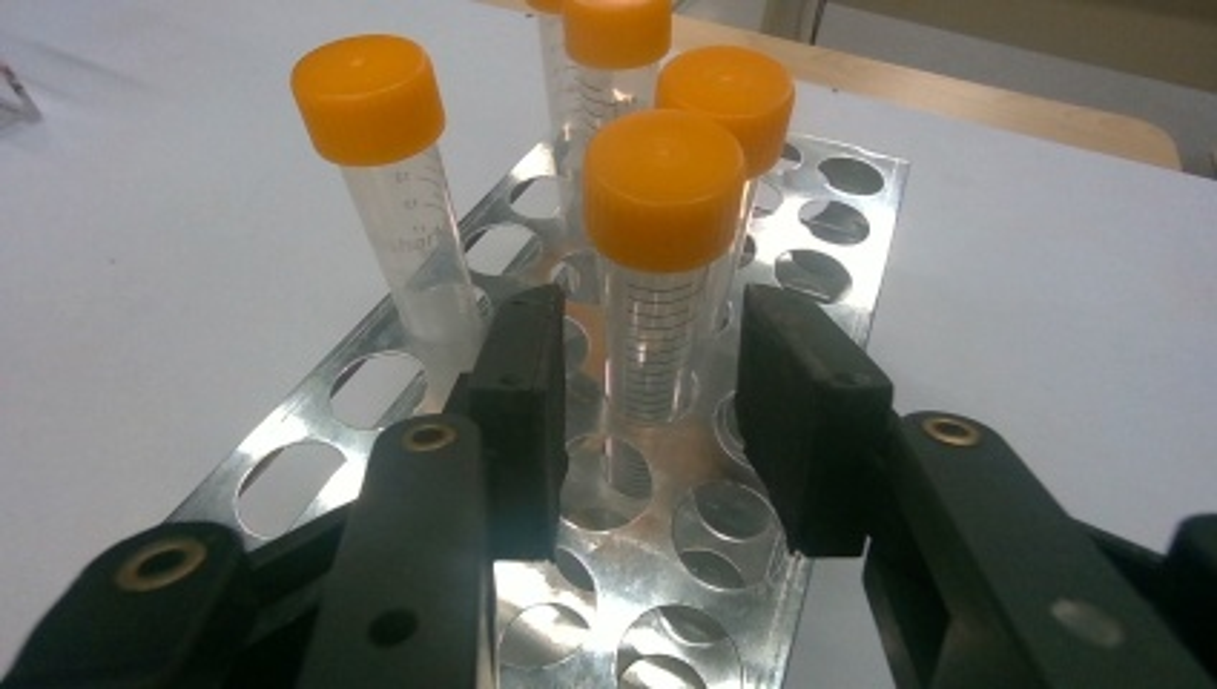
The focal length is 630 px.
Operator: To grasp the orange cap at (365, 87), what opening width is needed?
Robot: about 1.9 centimetres
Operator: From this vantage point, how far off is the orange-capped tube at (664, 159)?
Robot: about 7.7 centimetres
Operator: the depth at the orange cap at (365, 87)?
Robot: about 8.7 centimetres
